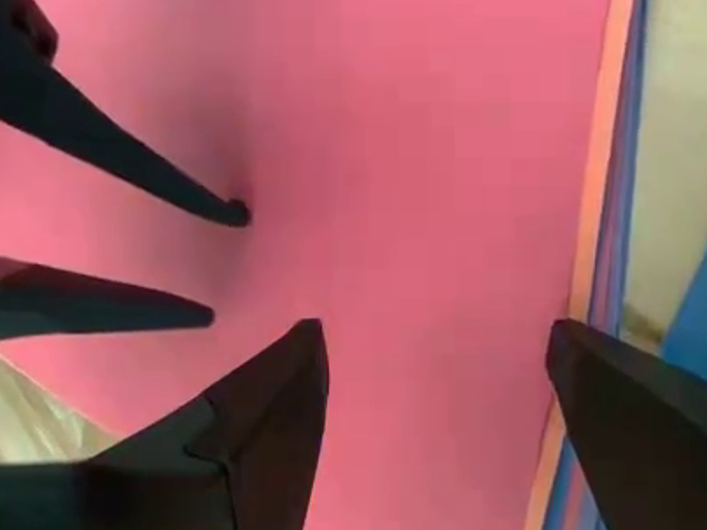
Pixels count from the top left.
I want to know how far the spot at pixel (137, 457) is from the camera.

0.059 m

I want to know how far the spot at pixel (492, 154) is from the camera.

0.120 m

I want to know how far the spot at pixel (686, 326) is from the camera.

0.093 m

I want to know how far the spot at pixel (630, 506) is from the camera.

0.077 m

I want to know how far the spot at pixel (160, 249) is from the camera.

0.206 m

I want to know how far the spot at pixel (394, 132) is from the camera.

0.137 m

